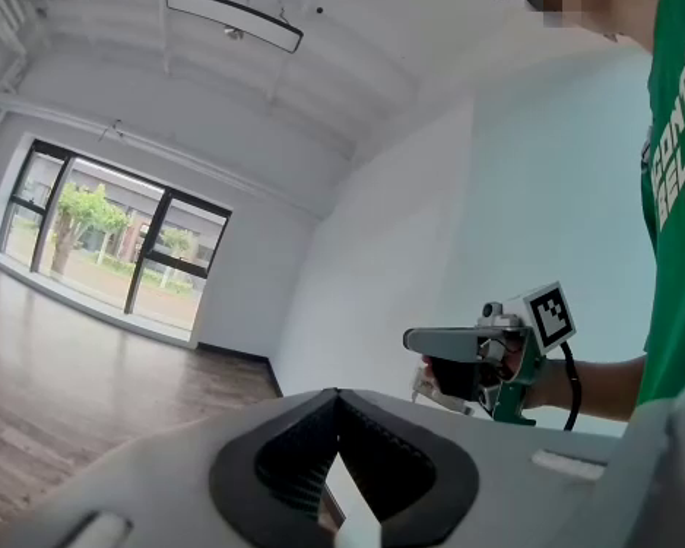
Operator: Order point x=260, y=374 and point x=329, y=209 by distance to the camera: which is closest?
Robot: point x=260, y=374
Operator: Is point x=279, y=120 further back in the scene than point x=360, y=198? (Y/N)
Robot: Y
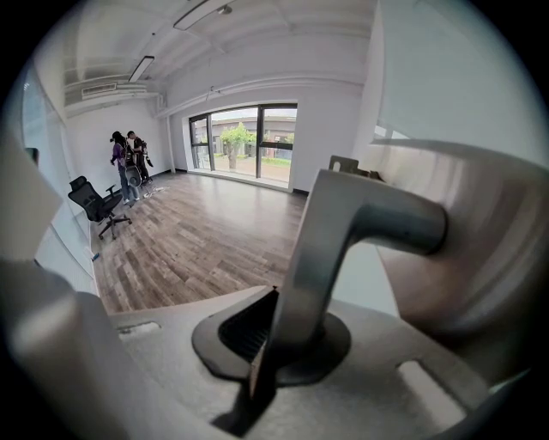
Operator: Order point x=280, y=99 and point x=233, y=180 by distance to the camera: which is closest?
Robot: point x=280, y=99
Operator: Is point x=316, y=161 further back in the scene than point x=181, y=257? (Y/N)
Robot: Y
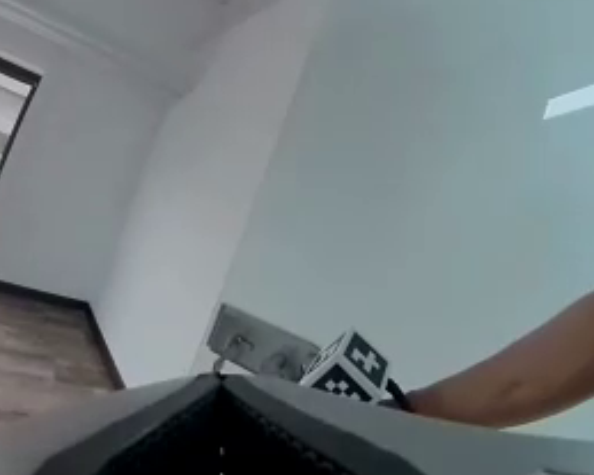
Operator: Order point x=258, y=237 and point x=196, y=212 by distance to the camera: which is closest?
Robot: point x=258, y=237
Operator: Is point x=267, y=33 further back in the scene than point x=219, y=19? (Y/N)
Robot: N
